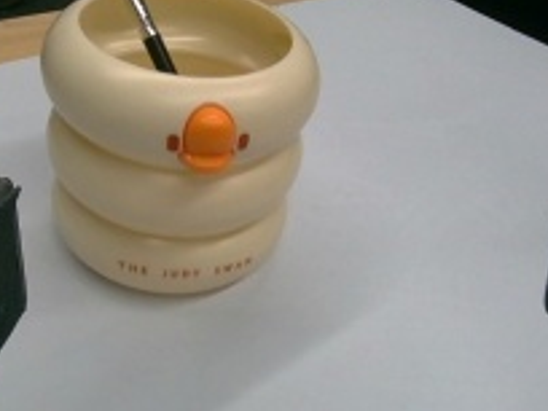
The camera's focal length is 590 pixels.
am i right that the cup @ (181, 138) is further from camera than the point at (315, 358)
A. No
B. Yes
A. No
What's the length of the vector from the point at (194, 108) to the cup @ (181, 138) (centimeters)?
1.0 centimeters
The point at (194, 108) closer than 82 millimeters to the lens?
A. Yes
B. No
B. No
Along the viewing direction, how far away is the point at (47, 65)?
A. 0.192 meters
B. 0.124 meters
A. 0.192 meters
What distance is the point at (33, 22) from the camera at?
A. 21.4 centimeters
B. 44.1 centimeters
B. 44.1 centimeters
